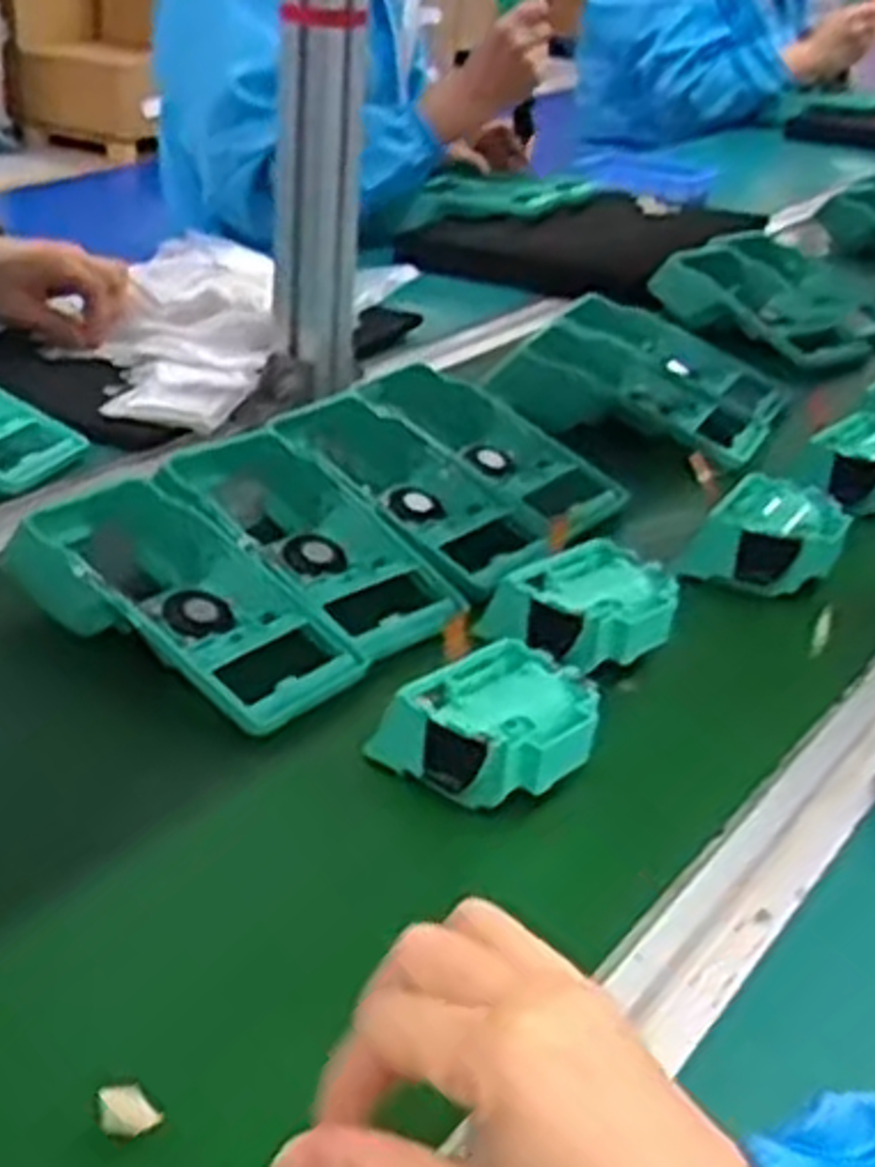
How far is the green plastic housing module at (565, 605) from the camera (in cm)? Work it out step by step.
Edges: (482, 611), (676, 610)
True size ≈ 9.4 cm
Size in pixels = sqrt((676 - 482)^2 + (611 - 610)^2) = 194 px
Focal length ≈ 1380 px
Depth = focal length * true size / size in pixels = 1380 * 9.4 / 194 = 66.9 cm
